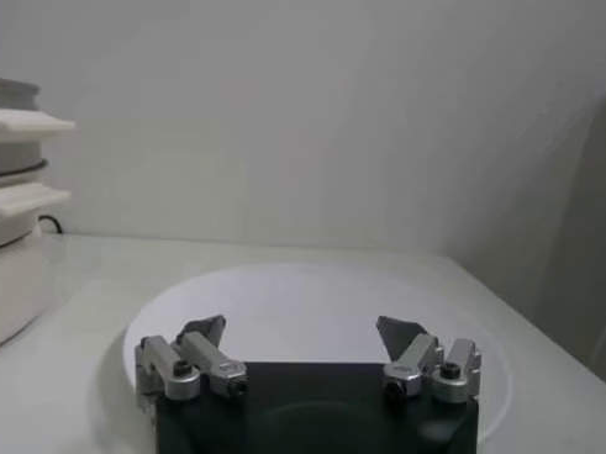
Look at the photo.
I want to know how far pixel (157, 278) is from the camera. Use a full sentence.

The depth of pixel (157, 278) is 20.1 inches.

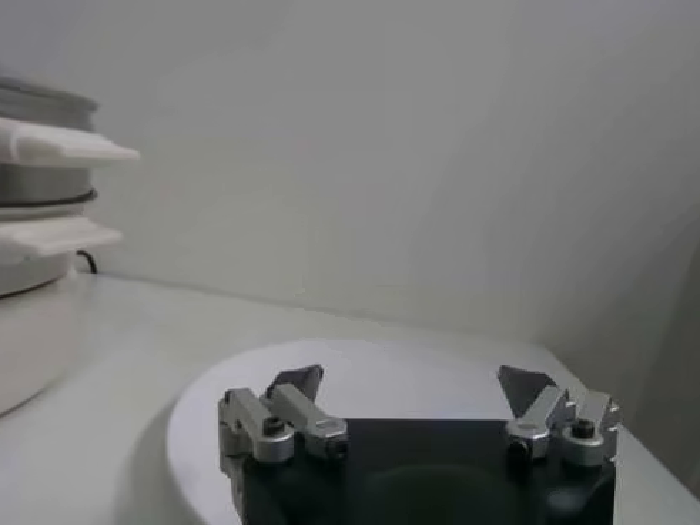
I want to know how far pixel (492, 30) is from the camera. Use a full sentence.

The depth of pixel (492, 30) is 23.1 inches.

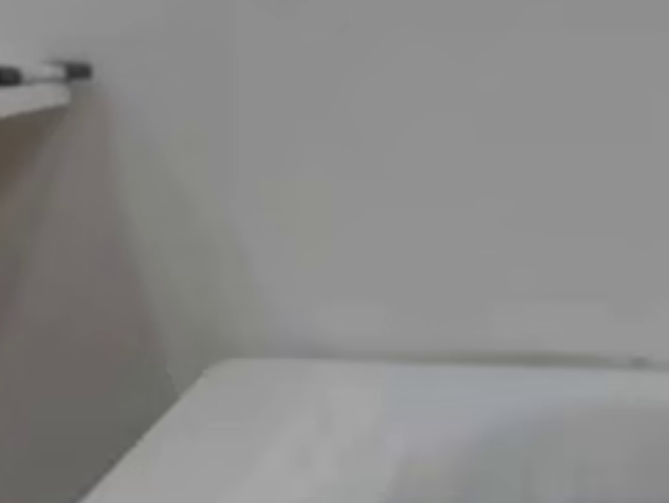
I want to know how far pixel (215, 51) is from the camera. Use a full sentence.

The depth of pixel (215, 51) is 27.4 inches.

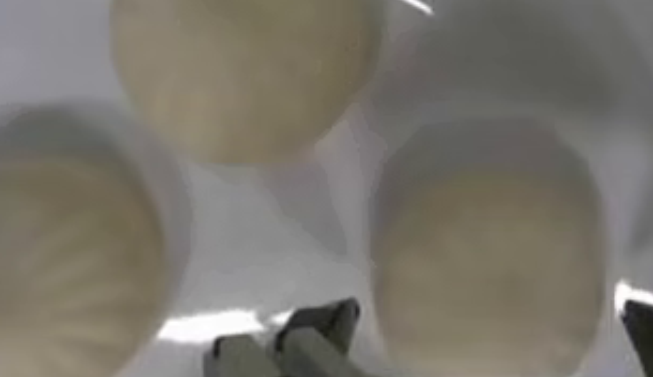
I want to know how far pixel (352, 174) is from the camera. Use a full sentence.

The depth of pixel (352, 174) is 9.8 inches.

